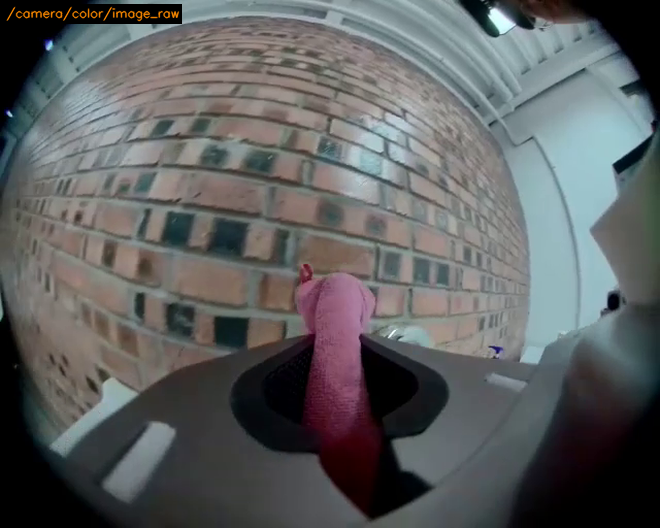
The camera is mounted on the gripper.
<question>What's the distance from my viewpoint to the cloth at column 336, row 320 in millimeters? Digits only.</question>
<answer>95</answer>
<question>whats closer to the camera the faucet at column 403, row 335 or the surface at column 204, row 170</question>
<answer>faucet at column 403, row 335</answer>
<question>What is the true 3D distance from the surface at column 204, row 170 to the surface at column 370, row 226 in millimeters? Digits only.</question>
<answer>264</answer>
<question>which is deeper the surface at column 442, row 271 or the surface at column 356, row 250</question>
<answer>surface at column 442, row 271</answer>
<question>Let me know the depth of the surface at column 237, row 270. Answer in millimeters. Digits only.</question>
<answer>177</answer>
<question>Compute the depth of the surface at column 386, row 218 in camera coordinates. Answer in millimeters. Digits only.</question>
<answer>249</answer>
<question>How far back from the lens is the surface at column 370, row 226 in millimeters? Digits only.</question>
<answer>238</answer>
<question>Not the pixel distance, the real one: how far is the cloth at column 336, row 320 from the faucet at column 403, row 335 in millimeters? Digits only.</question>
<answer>91</answer>
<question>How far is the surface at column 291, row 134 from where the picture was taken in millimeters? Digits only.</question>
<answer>210</answer>
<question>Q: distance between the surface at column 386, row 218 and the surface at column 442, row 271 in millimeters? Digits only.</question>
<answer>173</answer>
